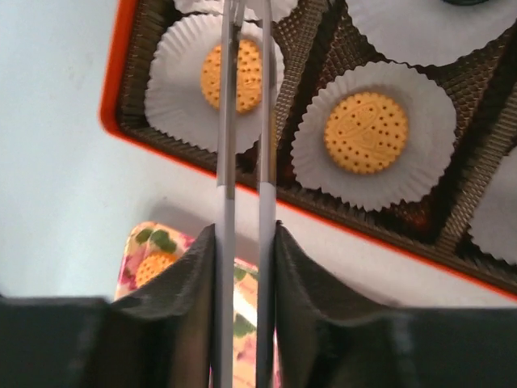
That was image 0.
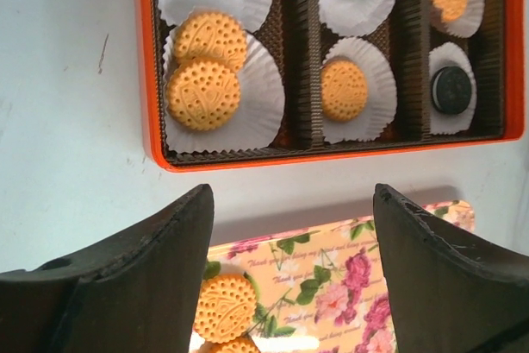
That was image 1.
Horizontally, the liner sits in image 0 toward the right.
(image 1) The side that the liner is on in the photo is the right.
